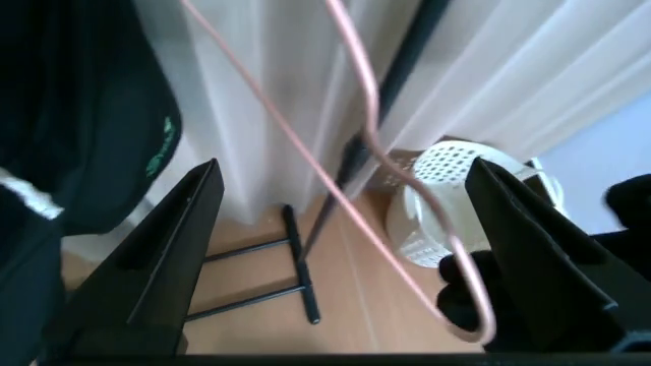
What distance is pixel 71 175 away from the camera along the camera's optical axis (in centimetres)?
34.7

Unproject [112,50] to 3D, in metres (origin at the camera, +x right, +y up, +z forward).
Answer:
(-0.216, 0.138, 0.341)

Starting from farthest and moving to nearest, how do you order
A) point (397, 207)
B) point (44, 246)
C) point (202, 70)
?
point (397, 207) > point (202, 70) > point (44, 246)

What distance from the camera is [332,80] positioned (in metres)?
0.563

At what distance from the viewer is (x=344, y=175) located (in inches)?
18.73

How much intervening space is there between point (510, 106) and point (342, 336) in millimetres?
858

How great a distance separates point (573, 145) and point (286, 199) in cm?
104.9

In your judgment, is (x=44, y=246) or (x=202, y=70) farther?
(x=202, y=70)

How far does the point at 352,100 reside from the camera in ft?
2.550

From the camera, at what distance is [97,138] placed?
37.7 centimetres

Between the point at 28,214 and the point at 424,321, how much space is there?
1136 millimetres

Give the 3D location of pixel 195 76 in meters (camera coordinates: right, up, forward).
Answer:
(-0.184, 0.157, 0.487)

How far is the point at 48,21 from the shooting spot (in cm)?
27.8

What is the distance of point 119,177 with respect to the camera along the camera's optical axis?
1.498ft

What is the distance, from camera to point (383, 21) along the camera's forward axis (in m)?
0.578

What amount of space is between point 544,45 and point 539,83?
16.8 cm

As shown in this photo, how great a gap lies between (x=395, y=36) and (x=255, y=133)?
345mm

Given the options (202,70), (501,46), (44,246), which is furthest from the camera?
(501,46)

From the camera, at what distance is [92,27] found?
30.8 centimetres

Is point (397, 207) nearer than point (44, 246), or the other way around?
point (44, 246)

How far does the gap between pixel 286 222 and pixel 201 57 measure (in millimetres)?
826

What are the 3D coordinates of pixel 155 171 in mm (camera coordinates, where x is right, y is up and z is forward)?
(-269, 20, 537)

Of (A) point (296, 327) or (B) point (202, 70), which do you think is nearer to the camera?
(B) point (202, 70)
